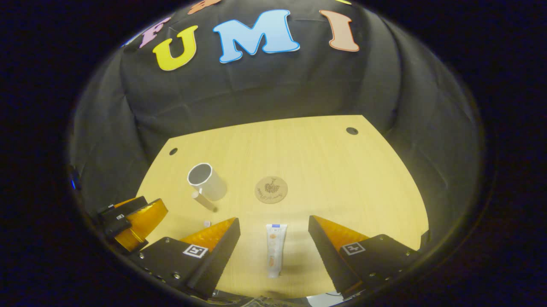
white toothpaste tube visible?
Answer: yep
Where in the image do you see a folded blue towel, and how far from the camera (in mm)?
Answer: I can't answer that: there isn't a folded blue towel in the photo.
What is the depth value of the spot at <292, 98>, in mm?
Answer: 596 millimetres
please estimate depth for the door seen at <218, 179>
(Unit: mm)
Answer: I can't tell, because I don't see any door.
